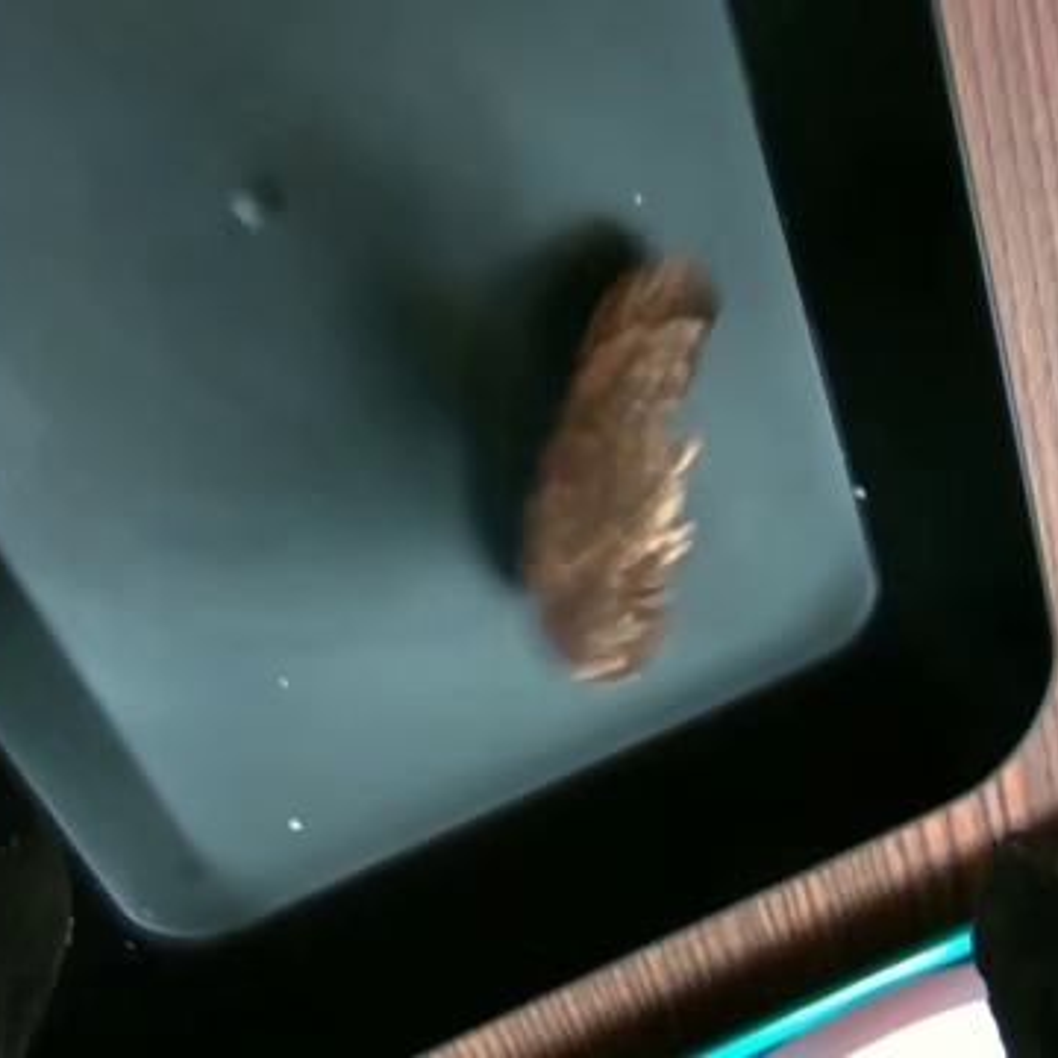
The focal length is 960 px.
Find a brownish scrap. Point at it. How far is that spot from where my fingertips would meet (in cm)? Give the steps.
Where the fingertips would meet: pixel (517, 870), depth ≈ 9.5 cm
Brownish scrap: pixel (603, 533), depth ≈ 17.3 cm
Forward = object depth − fingertip depth = 17.3 − 9.5 = 7.8 cm
Right of the fingertips ≈ 1.5 cm
Down from the fingertips ≈ -3.4 cm
Straight-line distance = √(forward² + right² + down²) = √(7.8² + 1.5² + (-3.4)²) = 8.6 cm
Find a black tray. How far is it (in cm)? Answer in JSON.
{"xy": [789, 774], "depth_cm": 19.6}
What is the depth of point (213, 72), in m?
0.147
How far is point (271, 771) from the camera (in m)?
0.186
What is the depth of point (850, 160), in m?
0.160
